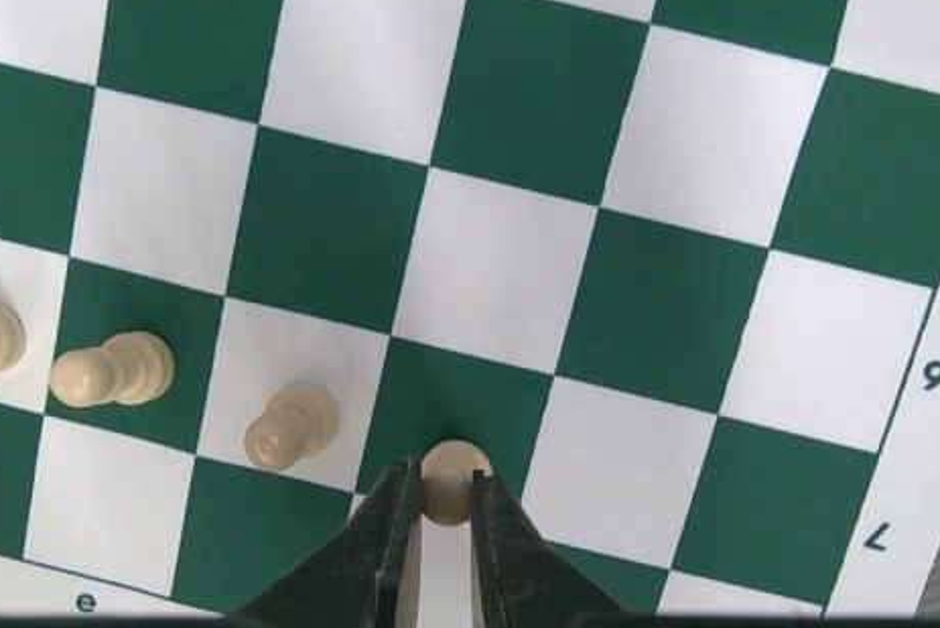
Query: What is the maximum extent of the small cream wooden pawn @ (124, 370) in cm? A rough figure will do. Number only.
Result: 3
